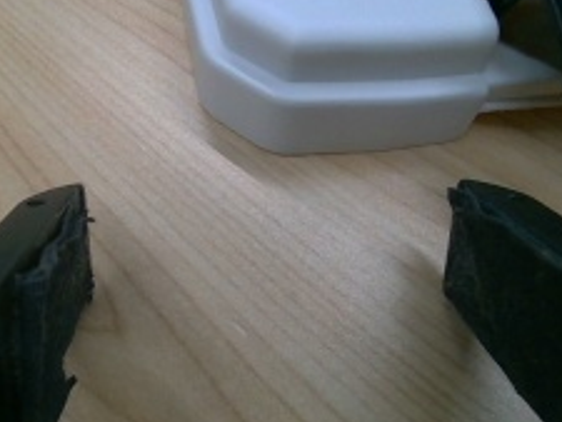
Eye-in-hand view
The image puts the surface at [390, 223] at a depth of one hundred fifteen millimetres.
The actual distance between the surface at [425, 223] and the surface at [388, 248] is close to ten millimetres.
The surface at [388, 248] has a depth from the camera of one hundred thirteen millimetres.
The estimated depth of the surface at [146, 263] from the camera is one hundred six millimetres.
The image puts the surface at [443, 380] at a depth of one hundred two millimetres.
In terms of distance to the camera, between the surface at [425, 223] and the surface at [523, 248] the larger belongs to the surface at [425, 223].
